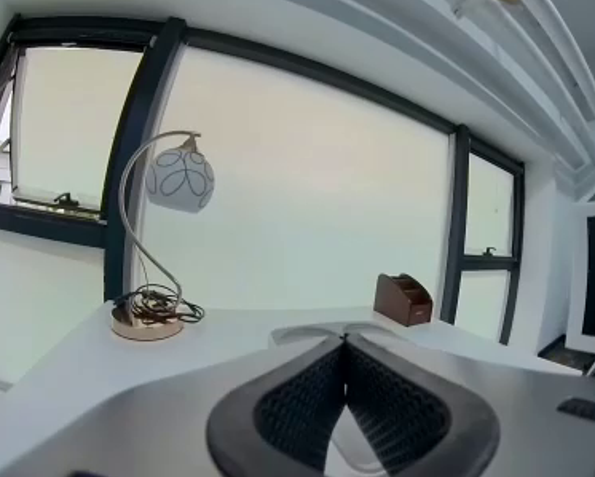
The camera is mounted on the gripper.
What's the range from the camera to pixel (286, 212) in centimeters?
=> 102.3 cm
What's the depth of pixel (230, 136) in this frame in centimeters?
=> 94.1 cm
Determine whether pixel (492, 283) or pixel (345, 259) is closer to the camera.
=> pixel (345, 259)
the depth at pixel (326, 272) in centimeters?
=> 109.0 cm
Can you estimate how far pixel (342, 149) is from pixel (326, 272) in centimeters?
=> 58.4 cm
